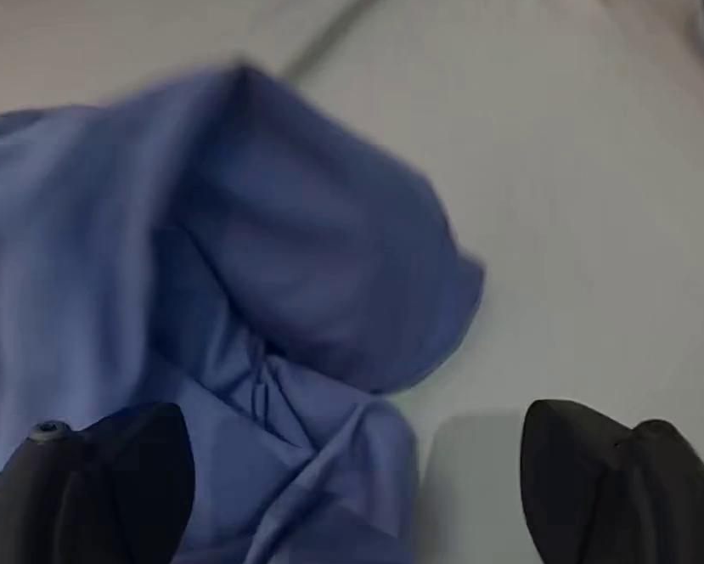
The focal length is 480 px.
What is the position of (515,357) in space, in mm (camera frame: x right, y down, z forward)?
(67, 33, 193)

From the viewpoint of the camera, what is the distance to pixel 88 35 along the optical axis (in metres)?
0.473

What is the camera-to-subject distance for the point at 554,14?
34.8 centimetres

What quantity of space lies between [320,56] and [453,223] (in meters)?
0.201

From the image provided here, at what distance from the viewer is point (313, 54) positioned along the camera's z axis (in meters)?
0.352

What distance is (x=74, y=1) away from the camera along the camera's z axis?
57.6 cm

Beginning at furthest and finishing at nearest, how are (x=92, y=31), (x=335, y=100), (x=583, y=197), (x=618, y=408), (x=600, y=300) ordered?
(x=92, y=31)
(x=335, y=100)
(x=583, y=197)
(x=600, y=300)
(x=618, y=408)

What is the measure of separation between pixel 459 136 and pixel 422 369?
0.495ft

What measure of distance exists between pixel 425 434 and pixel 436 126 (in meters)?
0.183

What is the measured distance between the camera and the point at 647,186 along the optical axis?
0.230 meters

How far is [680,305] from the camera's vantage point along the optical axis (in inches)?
7.46

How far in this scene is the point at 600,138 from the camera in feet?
0.838

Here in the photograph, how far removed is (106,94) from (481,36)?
0.330 m

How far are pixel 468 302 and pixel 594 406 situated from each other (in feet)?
0.222

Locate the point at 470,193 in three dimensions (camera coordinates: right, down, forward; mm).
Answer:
(63, -46, 248)

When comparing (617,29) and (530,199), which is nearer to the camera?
(530,199)

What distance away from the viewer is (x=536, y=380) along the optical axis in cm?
18.6

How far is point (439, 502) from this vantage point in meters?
0.190

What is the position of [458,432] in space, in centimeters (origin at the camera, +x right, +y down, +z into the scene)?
(4.3, 6.3, 19.2)

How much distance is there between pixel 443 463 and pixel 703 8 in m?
0.364

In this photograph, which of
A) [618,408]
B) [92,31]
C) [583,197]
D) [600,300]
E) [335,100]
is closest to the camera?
[618,408]

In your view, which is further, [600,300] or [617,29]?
[617,29]

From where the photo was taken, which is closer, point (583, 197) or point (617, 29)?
point (583, 197)
